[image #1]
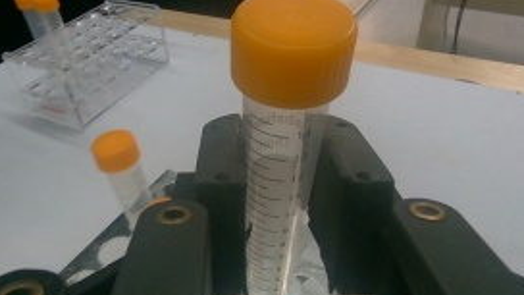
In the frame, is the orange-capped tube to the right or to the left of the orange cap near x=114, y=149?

Right.

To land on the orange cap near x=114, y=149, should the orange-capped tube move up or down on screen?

Down.

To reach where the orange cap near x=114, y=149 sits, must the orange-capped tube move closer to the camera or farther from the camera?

Farther.

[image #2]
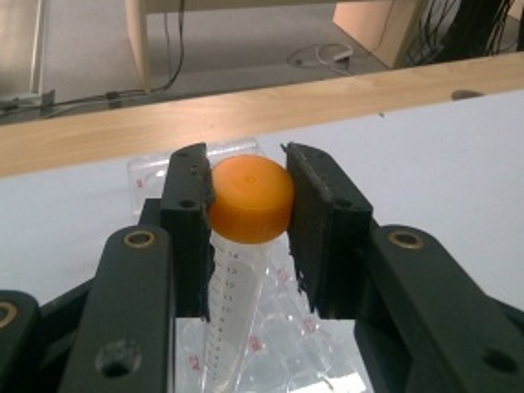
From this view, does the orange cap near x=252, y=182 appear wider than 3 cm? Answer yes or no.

No.

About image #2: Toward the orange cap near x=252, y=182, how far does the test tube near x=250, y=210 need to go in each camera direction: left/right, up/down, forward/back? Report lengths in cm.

0.1 cm to the right / 0.6 cm up / 0.7 cm forward.

